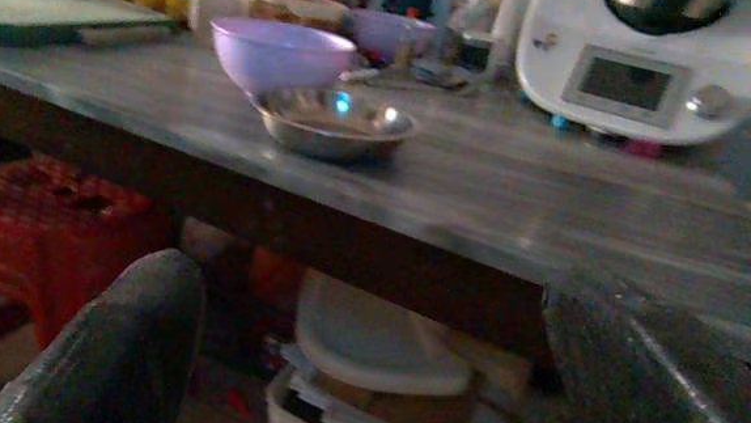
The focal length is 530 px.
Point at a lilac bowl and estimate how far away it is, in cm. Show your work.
Position in the image: (267, 55)
Opposite edges: (217, 53), (349, 65)
Apparent size = √((349 - 217)² + (65 - 53)²) = 133 px
Physical size ≈ 12.9 cm
Distance = focal length × physical size / apparent size = 530 × 12.9 / 133 = 51.4 cm
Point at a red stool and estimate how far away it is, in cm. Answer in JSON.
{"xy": [42, 232], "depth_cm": 73.1}
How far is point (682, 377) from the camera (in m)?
0.07
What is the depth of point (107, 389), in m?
0.06
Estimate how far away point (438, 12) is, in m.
0.90
